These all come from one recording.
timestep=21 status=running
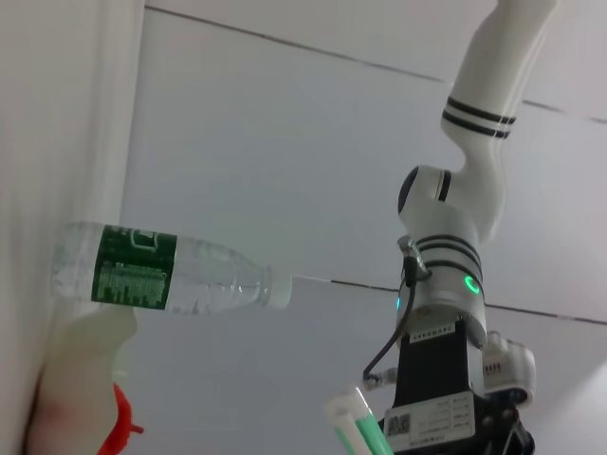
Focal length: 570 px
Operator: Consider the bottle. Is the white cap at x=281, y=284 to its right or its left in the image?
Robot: right
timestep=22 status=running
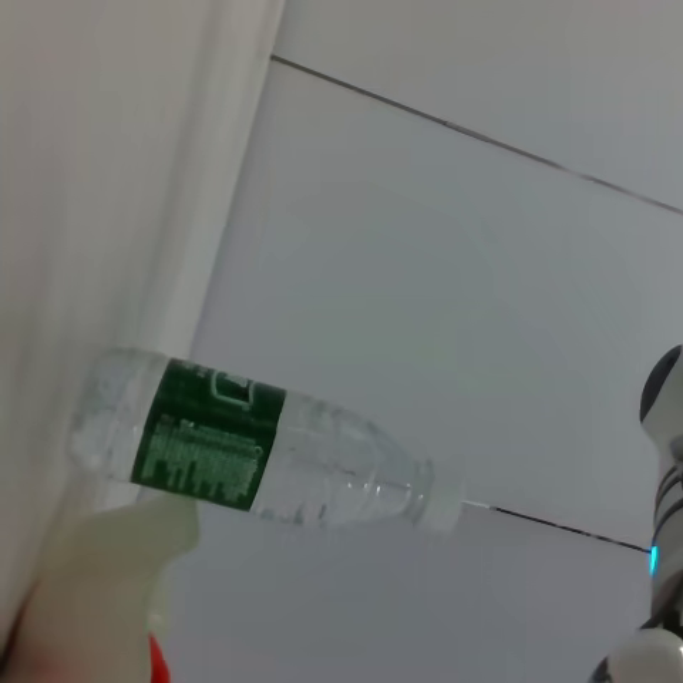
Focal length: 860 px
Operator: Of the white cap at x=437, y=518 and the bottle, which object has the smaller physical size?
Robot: white cap
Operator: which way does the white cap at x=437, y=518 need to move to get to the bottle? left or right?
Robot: left
